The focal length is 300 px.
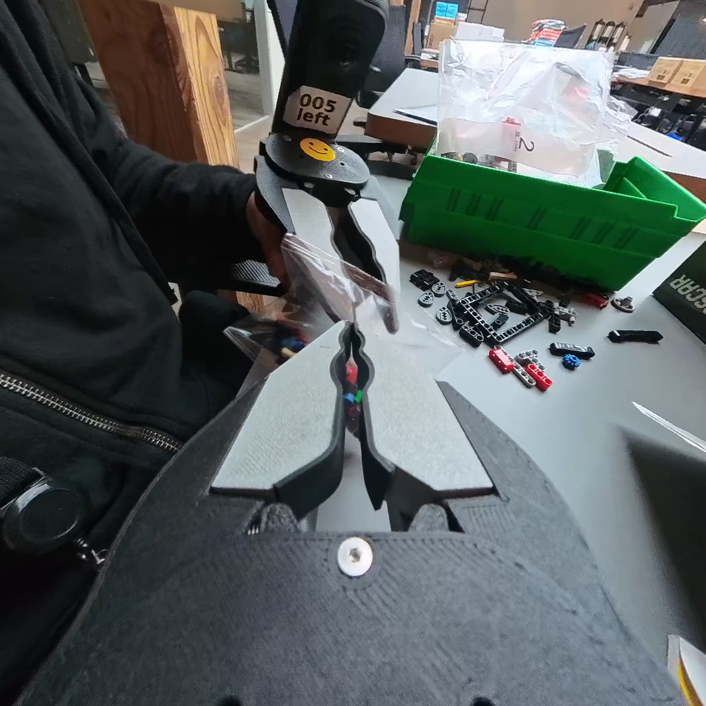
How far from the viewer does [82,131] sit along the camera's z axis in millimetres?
237

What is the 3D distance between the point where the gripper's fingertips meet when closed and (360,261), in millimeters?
66

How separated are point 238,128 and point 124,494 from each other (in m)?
4.11

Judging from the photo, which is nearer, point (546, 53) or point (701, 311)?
point (701, 311)

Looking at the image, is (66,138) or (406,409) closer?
(406,409)

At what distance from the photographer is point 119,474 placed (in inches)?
6.45

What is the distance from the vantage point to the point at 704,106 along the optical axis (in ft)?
6.76

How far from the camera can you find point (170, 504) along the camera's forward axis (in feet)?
0.20

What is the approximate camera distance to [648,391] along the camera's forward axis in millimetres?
259

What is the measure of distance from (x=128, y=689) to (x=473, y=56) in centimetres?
55.5

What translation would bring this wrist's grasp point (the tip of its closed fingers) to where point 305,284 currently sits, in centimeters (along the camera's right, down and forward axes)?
(-2.5, -2.2, 0.4)

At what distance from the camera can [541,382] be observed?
0.24 metres

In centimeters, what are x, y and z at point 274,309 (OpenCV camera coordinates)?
(-4.7, -2.6, 17.7)

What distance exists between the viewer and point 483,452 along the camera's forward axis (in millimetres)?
73

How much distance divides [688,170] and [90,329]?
2.889ft

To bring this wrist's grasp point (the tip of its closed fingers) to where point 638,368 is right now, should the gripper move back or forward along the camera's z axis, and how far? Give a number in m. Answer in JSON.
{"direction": "forward", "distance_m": 0.125}

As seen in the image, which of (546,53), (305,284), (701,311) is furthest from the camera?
(546,53)

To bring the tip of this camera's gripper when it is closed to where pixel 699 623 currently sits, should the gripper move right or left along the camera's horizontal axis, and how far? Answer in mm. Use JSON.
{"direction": "right", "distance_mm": 180}

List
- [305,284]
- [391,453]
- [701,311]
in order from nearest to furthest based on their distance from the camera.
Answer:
[391,453], [305,284], [701,311]

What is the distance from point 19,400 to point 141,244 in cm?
14.5

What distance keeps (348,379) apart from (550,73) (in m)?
0.48

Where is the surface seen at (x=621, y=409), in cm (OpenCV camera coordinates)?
(22.0, 4.6, 24.3)

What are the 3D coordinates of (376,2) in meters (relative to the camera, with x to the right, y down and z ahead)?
(0.011, -0.172, 0.146)

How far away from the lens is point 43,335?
6.40 inches

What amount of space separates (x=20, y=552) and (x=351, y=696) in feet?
0.57

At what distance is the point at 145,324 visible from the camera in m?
0.21

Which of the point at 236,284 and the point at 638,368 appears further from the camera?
the point at 236,284
